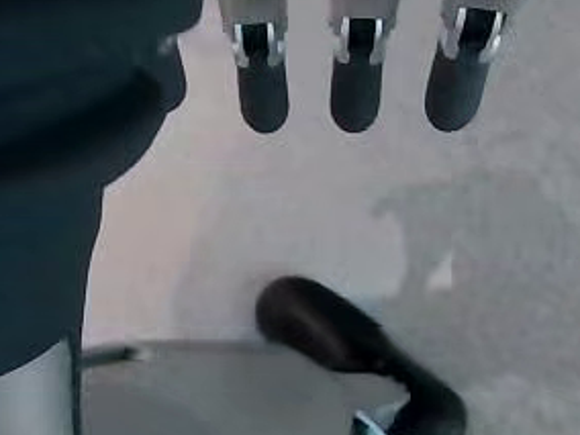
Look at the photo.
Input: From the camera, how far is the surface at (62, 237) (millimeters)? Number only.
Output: 82
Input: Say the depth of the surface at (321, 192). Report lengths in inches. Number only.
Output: 21.9
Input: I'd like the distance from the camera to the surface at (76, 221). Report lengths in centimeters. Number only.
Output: 8.2
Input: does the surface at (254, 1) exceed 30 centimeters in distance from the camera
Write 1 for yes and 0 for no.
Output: 0
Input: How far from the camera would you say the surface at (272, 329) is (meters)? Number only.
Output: 0.538
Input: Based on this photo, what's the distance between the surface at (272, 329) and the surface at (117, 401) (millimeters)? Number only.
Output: 294
